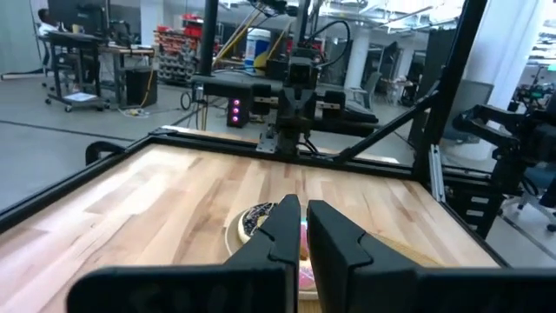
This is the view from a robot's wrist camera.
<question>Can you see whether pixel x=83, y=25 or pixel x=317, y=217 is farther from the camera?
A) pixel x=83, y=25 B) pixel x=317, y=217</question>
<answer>A) pixel x=83, y=25</answer>
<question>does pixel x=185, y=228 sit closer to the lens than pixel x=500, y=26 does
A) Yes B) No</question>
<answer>A) Yes</answer>
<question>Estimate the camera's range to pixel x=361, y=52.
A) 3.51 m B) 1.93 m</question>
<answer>A) 3.51 m</answer>
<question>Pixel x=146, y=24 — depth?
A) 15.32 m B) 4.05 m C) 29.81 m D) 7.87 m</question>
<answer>B) 4.05 m</answer>
